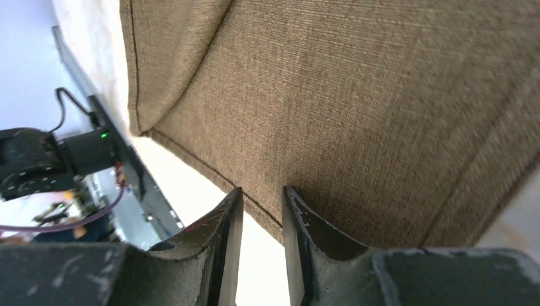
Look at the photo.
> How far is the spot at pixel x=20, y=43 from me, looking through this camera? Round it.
52 centimetres from the camera.
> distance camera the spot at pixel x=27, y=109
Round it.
Looks like 61 centimetres.
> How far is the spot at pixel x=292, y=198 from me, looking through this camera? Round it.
The spot at pixel x=292, y=198 sits about 12 centimetres away.
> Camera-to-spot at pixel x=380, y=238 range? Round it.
Close to 11 centimetres.
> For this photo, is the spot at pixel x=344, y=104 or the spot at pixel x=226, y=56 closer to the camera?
The closer one is the spot at pixel x=344, y=104.
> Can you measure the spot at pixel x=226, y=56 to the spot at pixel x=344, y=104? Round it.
They're about 8 centimetres apart.
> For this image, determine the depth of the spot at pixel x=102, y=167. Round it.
Close to 42 centimetres.
